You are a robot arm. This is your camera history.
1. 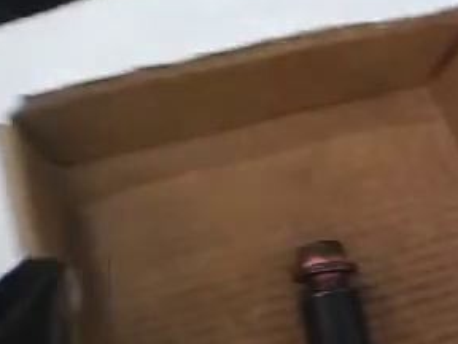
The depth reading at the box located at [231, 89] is 24 cm.
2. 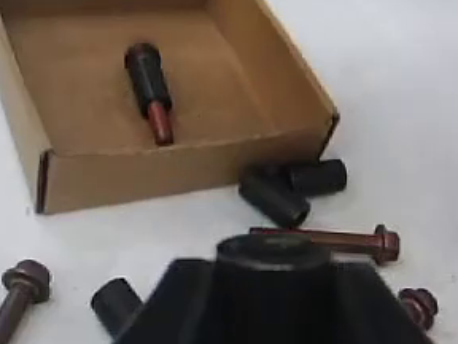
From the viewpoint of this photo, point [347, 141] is 45 cm away.
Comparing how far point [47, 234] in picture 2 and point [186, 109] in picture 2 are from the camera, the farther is point [186, 109] in picture 2.
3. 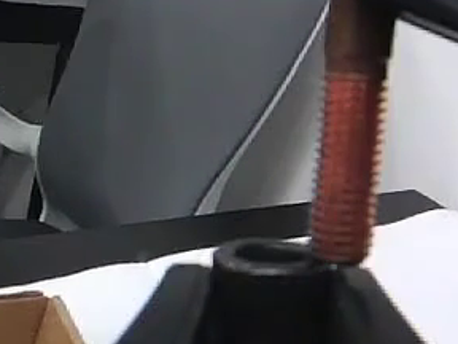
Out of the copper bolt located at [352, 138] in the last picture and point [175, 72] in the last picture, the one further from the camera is point [175, 72] in the last picture.
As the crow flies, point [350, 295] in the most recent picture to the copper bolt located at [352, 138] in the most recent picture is 2 cm.
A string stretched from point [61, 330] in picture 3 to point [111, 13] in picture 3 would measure 77 cm.
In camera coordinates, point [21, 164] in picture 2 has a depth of 38 cm.
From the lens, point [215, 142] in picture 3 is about 92 cm away.
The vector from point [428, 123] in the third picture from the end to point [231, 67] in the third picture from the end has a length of 8 cm.
